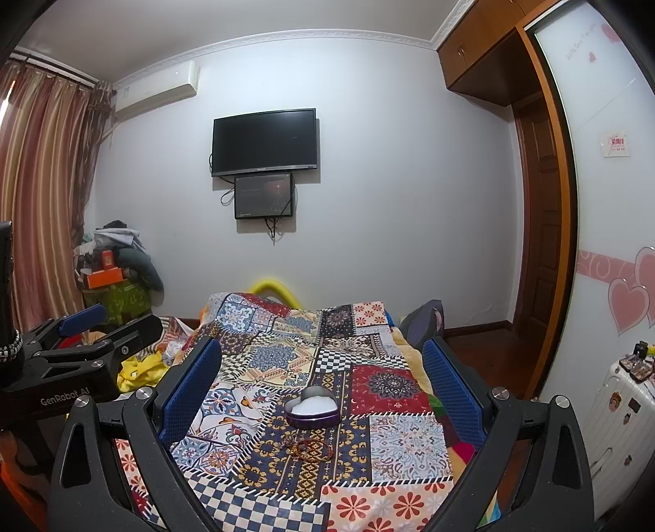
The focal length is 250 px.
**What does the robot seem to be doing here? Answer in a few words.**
Reaching towards items on a bed

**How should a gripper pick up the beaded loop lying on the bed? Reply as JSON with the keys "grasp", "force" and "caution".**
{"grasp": "pinch one part of the loop from above", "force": "light", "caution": "avoid catching the patterned cover underneath"}

**Please report the distance between the lens and the surface at (125, 292). (in cm) Just the number.**
142

**Say whether the surface at (391, 162) is located less than 90 cm from the camera that shot this. Reply YES or NO.**
NO.

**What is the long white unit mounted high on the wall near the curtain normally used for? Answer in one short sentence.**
It is an air conditioner, used to cool the room.

